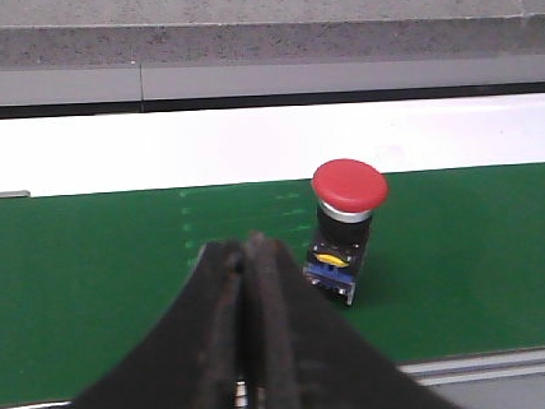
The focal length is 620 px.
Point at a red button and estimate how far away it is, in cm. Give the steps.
Pixel: (353, 186)
Opposite edges: (312, 186), (386, 186)
Apparent size = 386 − 312 = 74 px
Physical size ≈ 3.7 cm
Depth = focal length × physical size ÷ apparent size = 620 × 3.7 ÷ 74 = 31.0 cm
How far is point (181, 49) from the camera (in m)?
0.579
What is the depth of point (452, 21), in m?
0.594
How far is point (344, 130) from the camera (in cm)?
60.3
